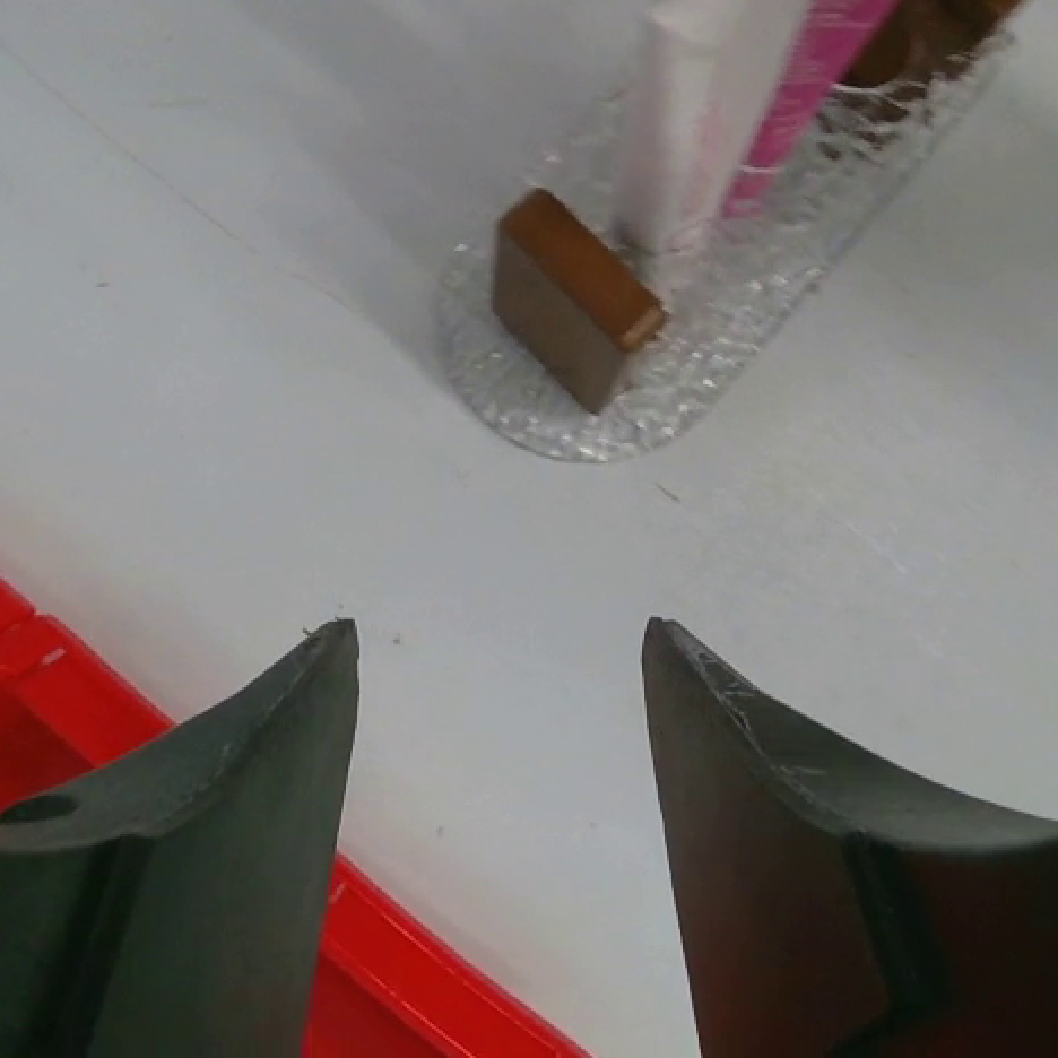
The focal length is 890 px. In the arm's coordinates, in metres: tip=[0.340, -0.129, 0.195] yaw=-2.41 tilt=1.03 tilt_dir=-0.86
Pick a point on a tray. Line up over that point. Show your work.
Tray: pixel (568, 414)
Where the gripper would land: (486, 641)
Error right in the picture: about 0.033 m
Error up in the picture: about 0.087 m
Picture right, in the arm's axes = (cos(yaw), sin(yaw)) = (cos(-2.41), sin(-2.41)) = (-0.744, -0.668)
Picture up, in the arm's axes = (-sin(yaw), cos(yaw)) = (0.668, -0.744)
Move = error right * picture right + error up * picture up = 0.033 * (-0.744, -0.668) + 0.087 * (0.668, -0.744) = (0.034, -0.087) m
Goal = tip + move = (0.340, -0.129) + (0.034, -0.087) = (0.374, -0.216) m
Distance to move = sqrt(0.034^2 + (-0.087)^2) = 0.093 m
Lined up before moving (within 0.02 m)? 0.093 >= 0.02, so no
